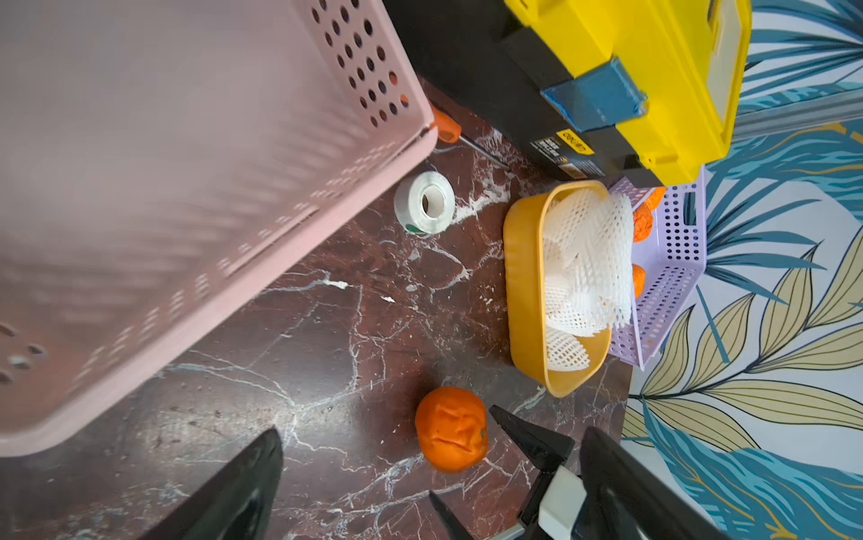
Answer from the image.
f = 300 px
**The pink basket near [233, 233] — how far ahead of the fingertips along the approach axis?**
0.140 m

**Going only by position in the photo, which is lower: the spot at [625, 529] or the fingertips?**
the spot at [625, 529]

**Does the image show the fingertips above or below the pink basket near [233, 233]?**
below

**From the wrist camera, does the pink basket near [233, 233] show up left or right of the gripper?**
left

